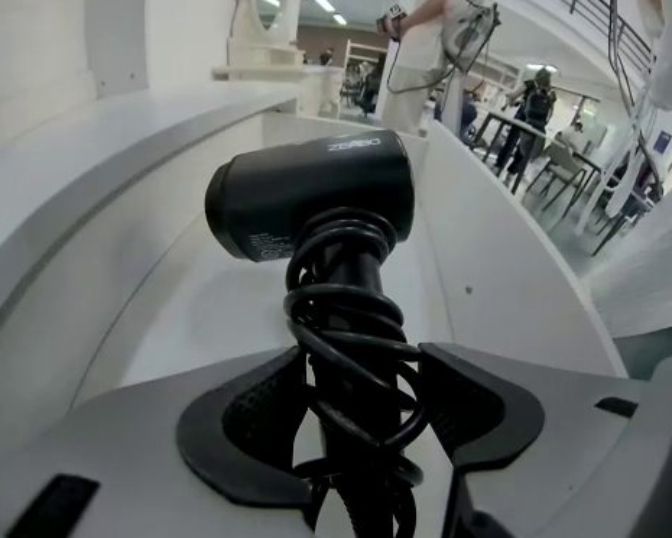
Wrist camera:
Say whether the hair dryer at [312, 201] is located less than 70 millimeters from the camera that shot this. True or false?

False.

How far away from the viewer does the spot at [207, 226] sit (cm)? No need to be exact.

23

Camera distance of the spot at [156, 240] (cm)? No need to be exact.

18

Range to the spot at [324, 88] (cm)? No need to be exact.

96

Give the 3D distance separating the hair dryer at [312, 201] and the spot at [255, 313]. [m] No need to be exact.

0.11

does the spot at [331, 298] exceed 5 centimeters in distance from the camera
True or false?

True.

